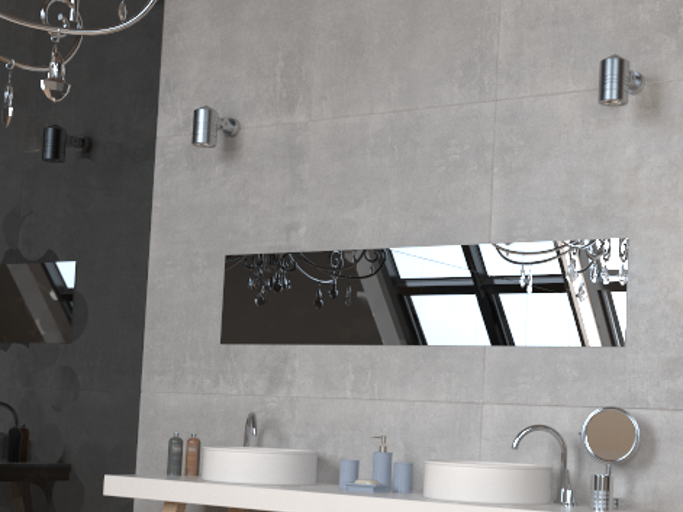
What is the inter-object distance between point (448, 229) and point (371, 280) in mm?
387

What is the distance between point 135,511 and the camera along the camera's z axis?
5.62 meters

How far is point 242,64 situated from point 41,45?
32.4 inches

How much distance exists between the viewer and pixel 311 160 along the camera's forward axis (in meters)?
5.30

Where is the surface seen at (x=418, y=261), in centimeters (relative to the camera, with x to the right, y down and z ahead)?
(29, 2, 492)

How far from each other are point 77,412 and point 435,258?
1.67 m

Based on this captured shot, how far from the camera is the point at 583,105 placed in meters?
4.60

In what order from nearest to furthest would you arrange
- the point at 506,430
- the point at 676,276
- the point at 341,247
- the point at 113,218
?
the point at 676,276 → the point at 506,430 → the point at 341,247 → the point at 113,218

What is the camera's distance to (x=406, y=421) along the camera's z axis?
486 cm

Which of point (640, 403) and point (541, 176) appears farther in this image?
point (541, 176)

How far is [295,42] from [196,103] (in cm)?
57

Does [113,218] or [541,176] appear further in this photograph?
[113,218]

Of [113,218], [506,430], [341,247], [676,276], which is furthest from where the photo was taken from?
[113,218]

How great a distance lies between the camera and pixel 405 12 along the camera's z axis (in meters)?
5.12

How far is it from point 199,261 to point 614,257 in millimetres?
1937

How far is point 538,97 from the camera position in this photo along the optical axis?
15.5 feet

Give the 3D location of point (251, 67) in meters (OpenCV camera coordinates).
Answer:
(-0.38, -0.79, 5.56)

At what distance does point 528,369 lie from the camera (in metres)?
4.58

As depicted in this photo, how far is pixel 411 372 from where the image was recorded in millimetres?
4875

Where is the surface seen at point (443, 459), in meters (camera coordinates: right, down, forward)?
(0.38, 0.76, 4.74)

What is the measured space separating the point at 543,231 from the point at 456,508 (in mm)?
1131

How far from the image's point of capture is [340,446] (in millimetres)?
5023

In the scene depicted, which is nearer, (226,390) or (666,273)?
(666,273)
